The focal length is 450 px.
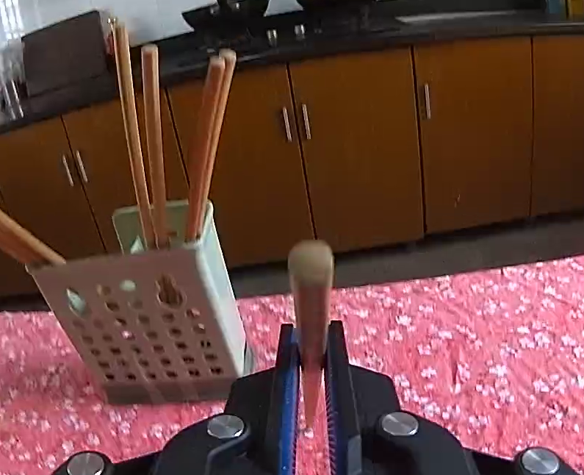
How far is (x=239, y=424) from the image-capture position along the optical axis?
0.262 feet

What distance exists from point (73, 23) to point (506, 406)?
201.7 centimetres

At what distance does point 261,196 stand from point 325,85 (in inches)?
16.31

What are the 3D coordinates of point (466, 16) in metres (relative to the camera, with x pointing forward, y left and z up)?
(1.607, -0.709, 0.905)

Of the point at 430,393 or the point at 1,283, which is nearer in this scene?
the point at 430,393

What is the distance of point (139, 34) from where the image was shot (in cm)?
171.9

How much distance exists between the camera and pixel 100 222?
4.948 ft

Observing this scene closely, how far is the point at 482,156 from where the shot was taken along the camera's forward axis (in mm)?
1405

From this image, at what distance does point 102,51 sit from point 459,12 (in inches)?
59.84

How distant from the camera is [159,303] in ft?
0.94

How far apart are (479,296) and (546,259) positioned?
1.21m

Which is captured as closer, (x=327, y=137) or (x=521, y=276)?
(x=521, y=276)

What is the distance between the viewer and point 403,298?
40.7 centimetres

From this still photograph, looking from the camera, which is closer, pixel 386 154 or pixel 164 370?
pixel 164 370

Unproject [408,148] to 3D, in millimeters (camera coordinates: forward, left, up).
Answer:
(1395, -369, 284)

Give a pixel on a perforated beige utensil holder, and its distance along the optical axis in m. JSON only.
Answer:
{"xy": [159, 325], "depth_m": 0.297}

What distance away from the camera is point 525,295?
37.7cm

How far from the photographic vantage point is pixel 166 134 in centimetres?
136.3
